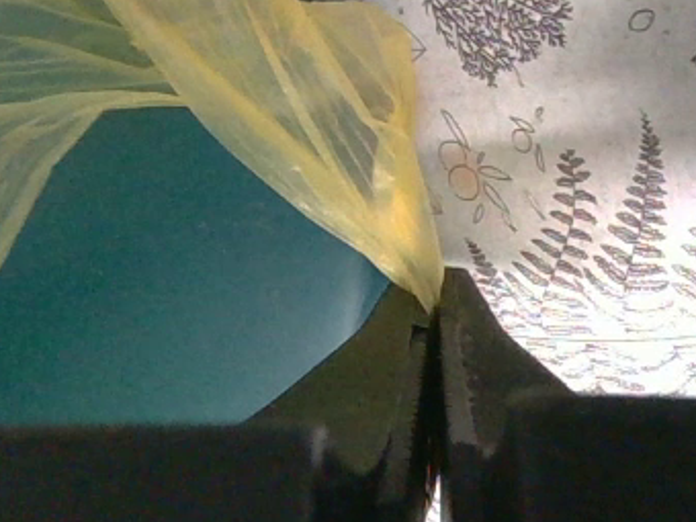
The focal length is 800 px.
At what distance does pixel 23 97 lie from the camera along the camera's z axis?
0.139 m

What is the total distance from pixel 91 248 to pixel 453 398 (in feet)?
0.296

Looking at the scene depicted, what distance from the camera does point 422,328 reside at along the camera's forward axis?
0.109 meters

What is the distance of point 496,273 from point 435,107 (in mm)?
49

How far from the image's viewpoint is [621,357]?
196mm

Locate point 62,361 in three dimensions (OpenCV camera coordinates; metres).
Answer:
(-0.050, 0.017, 0.150)

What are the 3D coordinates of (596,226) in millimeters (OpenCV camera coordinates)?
(60, -8, 188)

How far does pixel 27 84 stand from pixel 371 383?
87 millimetres

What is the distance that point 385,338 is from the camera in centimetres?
10.5

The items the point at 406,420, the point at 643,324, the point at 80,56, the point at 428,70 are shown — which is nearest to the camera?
the point at 406,420

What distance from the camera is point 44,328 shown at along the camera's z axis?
146mm

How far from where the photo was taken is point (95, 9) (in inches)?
5.70

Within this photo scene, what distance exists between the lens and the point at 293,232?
191 millimetres

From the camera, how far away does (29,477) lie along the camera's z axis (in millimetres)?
36

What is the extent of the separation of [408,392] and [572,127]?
0.378 feet

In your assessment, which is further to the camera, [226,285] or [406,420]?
[226,285]

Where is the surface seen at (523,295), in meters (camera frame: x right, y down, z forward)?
(0.048, 0.009, 0.214)

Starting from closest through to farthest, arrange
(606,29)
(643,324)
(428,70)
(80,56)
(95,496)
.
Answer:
(95,496) < (80,56) < (606,29) < (643,324) < (428,70)

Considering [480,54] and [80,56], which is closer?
[80,56]

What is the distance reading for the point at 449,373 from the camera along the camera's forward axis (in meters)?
0.093

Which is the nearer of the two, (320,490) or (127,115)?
(320,490)

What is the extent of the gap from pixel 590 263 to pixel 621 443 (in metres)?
0.167

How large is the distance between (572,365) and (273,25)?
4.61 inches
